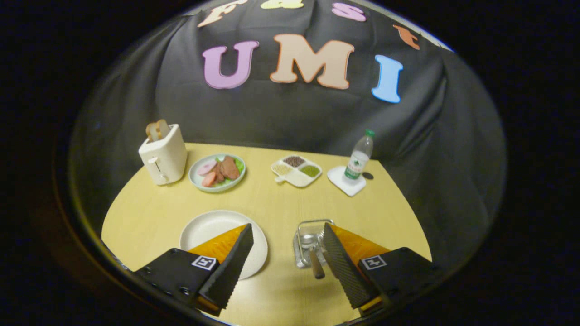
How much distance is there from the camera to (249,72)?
514 millimetres

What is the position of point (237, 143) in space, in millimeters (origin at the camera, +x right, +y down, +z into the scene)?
(-300, -159, 751)

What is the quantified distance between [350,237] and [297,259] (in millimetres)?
204

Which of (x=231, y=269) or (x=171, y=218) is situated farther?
(x=171, y=218)

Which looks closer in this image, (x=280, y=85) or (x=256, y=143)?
(x=280, y=85)

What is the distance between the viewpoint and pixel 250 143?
75.2 centimetres

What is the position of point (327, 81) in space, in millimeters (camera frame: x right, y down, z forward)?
(154, -451, 542)

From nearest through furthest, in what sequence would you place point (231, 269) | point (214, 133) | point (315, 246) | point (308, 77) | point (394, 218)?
point (231, 269) → point (315, 246) → point (394, 218) → point (308, 77) → point (214, 133)

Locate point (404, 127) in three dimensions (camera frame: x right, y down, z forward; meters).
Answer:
(0.647, -0.279, 0.646)

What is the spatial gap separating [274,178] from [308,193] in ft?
0.442

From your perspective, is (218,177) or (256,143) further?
(256,143)

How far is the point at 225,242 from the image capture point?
0.095 m

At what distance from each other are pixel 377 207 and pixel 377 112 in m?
0.540

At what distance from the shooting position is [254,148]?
2.261 ft

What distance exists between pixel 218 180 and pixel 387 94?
87.0 centimetres

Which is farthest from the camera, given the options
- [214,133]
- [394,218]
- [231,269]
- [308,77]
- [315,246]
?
[214,133]

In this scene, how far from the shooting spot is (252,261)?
243 mm

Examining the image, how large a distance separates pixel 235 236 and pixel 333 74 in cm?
72.4

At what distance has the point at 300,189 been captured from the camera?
1.577ft

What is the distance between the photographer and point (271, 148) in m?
0.767

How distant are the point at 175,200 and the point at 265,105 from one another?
23.02 inches

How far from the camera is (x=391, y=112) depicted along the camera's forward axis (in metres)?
0.607

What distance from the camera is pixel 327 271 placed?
0.238m
